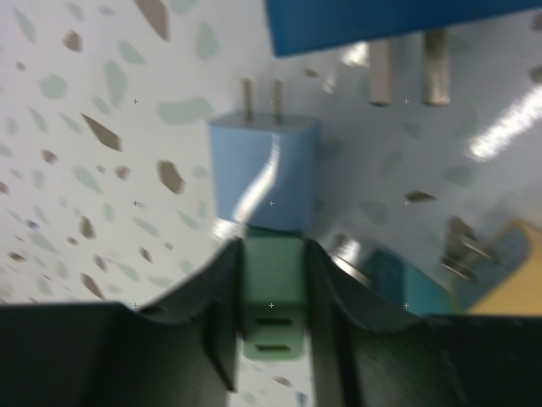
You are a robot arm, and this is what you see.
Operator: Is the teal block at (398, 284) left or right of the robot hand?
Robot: right
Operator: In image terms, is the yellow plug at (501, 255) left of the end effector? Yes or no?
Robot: no
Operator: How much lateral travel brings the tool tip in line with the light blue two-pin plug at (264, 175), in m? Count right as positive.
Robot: -0.004
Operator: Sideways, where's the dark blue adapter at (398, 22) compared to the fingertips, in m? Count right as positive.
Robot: 0.025
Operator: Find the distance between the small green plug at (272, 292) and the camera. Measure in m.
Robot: 0.117
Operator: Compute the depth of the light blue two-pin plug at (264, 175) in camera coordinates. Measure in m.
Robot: 0.128
